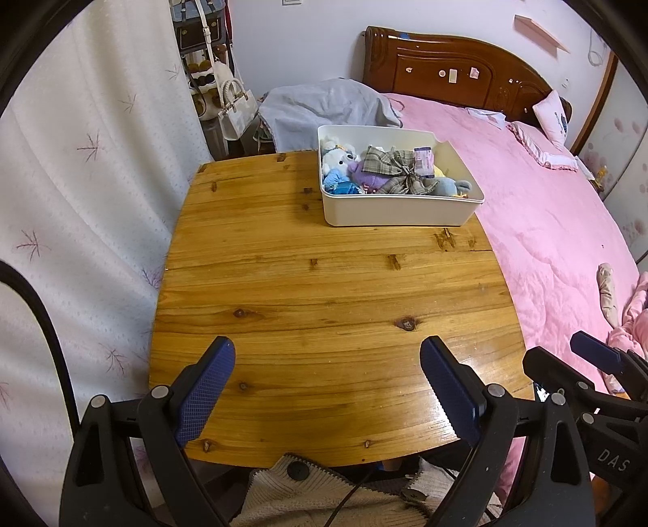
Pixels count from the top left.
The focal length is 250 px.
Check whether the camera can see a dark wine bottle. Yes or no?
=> no
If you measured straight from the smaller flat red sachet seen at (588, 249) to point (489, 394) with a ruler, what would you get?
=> not in view
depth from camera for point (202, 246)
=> 42.7 cm
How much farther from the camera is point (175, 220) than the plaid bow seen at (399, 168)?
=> 15.1 cm
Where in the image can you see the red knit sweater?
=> not in the image
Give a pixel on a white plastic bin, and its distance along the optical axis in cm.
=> (397, 211), 40.5 cm
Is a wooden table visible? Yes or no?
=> yes
